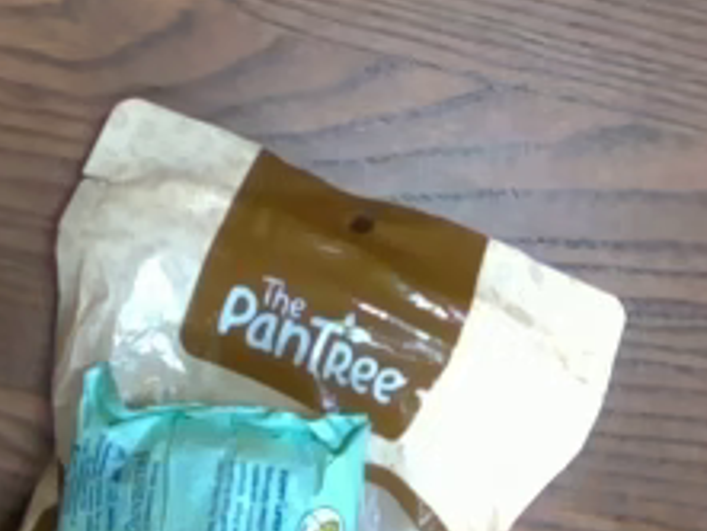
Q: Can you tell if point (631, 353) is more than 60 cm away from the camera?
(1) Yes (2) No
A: 2
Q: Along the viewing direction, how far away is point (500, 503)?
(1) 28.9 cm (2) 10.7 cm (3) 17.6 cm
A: 1
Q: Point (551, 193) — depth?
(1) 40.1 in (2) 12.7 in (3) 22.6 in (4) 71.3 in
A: 2
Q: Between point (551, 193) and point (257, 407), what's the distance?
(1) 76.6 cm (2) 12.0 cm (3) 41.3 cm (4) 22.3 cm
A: 2
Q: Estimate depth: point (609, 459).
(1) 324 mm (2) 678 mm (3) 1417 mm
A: 1
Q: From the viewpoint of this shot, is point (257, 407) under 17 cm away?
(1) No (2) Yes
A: 1
